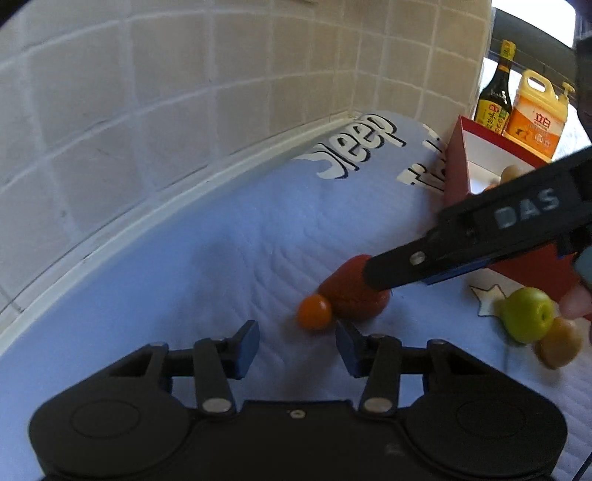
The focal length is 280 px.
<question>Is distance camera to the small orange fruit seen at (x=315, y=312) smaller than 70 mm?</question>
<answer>no</answer>
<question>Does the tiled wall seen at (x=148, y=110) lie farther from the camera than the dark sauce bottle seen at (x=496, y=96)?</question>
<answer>no</answer>
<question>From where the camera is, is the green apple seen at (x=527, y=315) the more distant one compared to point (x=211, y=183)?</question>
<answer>no</answer>
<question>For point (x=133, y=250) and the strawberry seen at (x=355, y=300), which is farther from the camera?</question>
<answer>point (x=133, y=250)</answer>
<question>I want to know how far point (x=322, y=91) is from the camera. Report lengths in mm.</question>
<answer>about 329 mm</answer>
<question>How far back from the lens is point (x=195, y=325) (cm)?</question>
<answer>about 15.8 cm</answer>
